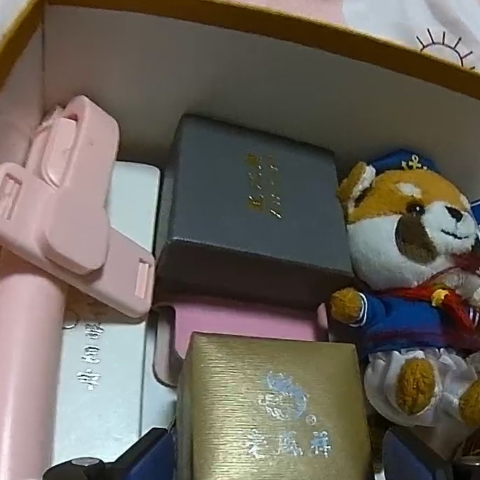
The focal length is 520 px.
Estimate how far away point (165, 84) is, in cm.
20.0
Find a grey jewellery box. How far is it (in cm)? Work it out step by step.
Location: (252, 212)
Edges: (162, 204), (344, 227)
Span in pixels = √((344 - 162)² + (227 - 204)²) = 183 px
Physical span ≈ 7.4 cm
Distance from the camera = focal length × physical span / span in pixels = 520 × 7.4 / 183 = 21.0 cm
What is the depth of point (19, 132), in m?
0.169
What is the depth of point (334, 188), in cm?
22.2
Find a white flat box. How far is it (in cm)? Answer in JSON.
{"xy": [106, 386], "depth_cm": 17.3}
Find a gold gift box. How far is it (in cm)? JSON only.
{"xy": [273, 421], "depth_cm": 15.0}
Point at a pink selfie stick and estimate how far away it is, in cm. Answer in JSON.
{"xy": [50, 240], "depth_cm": 14.9}
